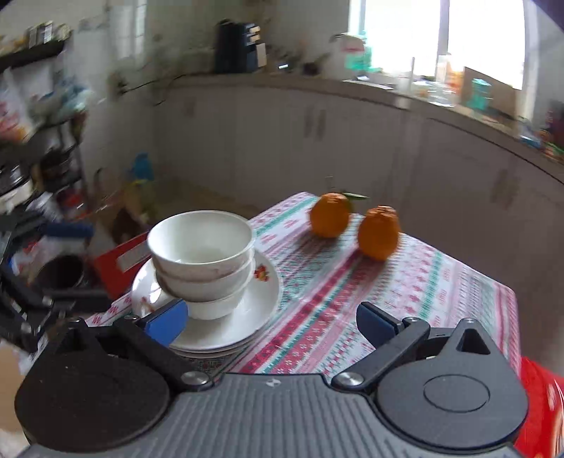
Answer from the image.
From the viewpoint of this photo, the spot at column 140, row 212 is 106 centimetres away.
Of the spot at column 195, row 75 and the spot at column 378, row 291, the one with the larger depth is the spot at column 195, row 75.
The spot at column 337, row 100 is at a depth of 93 centimetres.
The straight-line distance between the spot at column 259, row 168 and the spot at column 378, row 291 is 108 centimetres.
